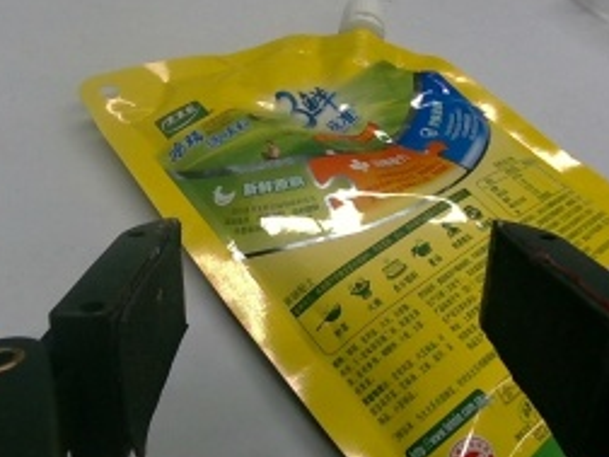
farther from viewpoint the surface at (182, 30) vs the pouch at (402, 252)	surface at (182, 30)
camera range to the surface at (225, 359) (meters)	0.15
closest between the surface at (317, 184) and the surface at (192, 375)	surface at (192, 375)
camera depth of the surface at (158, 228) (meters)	0.09
